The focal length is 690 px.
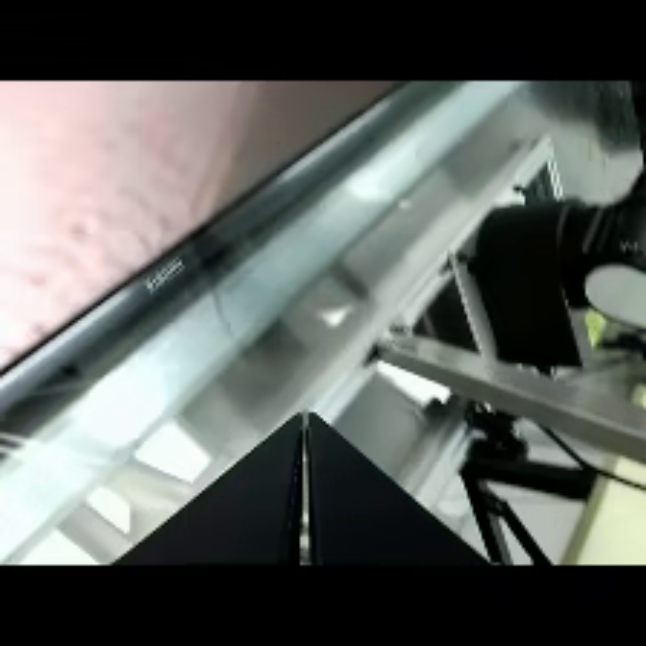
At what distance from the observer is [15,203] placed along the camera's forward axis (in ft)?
1.06

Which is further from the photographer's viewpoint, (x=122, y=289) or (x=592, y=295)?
(x=592, y=295)

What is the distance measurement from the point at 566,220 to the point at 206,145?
0.31 metres

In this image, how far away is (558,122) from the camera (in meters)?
0.78

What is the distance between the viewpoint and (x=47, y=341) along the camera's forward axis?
339 millimetres

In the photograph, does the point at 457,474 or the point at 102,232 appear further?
the point at 457,474

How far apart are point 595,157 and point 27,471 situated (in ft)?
2.61

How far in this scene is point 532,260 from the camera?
22.10 inches

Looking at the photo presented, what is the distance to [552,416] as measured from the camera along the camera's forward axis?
14.36 inches

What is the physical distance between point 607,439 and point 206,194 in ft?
0.84

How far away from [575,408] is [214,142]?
0.25 metres

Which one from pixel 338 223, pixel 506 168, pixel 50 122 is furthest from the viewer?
pixel 506 168

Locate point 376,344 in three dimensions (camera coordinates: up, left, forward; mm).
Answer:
(-8, -53, 490)

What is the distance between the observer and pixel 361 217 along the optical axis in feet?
1.66

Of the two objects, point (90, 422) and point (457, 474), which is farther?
point (457, 474)

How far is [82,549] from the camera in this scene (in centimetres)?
33.9

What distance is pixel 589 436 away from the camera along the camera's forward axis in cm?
34.6

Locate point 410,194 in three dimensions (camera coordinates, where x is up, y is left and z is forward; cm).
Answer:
(11.2, -8.8, 55.5)

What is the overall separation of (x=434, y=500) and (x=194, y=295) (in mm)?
275

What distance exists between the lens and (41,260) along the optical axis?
0.34 m

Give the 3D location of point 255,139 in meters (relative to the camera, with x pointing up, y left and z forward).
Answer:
(0.124, 0.029, 0.443)

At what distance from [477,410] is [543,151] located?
29.4 centimetres

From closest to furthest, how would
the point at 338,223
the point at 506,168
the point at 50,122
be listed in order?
the point at 50,122 → the point at 338,223 → the point at 506,168
